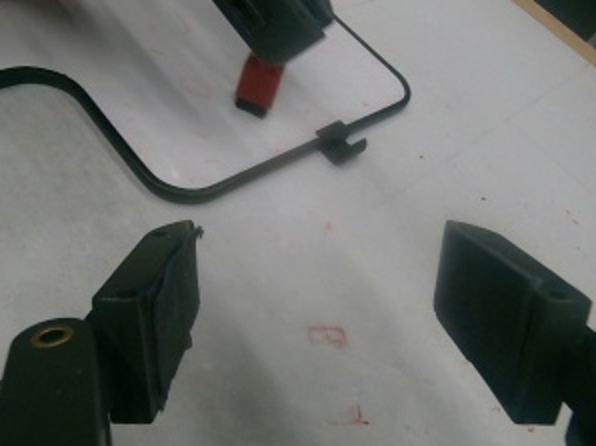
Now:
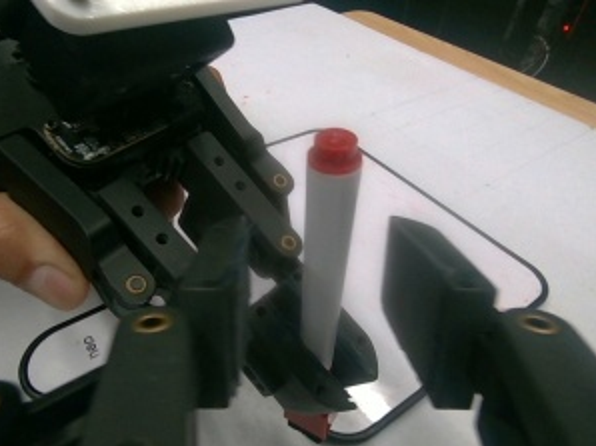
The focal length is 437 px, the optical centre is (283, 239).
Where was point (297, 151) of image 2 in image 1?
out of view
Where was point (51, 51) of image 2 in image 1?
out of view
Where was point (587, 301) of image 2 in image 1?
[441, 114]
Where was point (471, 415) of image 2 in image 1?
[319, 189]
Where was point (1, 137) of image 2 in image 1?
out of view
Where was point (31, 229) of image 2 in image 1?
out of view
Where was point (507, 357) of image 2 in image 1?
on the gripper
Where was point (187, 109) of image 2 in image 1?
out of view
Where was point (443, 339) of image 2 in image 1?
on the gripper
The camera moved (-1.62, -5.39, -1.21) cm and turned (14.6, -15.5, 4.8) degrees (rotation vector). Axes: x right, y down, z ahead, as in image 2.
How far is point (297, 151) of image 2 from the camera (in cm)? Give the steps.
Same point in image 1: out of view, so can't triangulate
Depth by eye ≈ 32.5 cm
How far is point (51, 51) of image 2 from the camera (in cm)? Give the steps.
Same point in image 1: out of view, so can't triangulate
Depth by eye ≈ 11.0 cm
